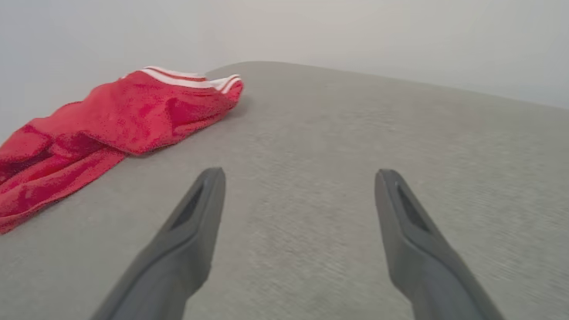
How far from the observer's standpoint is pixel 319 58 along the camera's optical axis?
66.1cm

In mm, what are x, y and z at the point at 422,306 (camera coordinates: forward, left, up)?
(78, -27, -29)

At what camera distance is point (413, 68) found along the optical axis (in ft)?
1.832

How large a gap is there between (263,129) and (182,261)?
307mm

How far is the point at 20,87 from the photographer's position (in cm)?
77.1

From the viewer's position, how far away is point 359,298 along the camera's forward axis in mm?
218

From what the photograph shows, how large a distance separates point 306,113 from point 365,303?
222mm

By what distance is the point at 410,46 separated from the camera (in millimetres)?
543

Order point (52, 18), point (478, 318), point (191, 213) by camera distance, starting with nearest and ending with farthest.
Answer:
point (478, 318) → point (191, 213) → point (52, 18)

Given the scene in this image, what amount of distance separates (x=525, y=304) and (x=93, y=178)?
35.0 cm

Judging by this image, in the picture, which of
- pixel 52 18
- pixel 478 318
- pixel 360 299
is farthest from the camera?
pixel 52 18

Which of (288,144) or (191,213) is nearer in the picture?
(191,213)

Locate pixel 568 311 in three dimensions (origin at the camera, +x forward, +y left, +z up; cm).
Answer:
(19.0, -13.9, -7.4)

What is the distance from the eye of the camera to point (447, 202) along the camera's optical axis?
0.850ft

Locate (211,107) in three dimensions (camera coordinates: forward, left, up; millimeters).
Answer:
(395, 76, 54)

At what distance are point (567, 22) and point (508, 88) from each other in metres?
0.104

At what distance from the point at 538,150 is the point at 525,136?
22 millimetres

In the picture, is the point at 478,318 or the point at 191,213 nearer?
the point at 478,318

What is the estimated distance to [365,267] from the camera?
23.1cm

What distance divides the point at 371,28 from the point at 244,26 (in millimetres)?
292

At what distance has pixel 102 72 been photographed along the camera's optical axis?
82.7cm

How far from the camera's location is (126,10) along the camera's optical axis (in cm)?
77.3

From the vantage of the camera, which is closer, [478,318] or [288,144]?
[478,318]
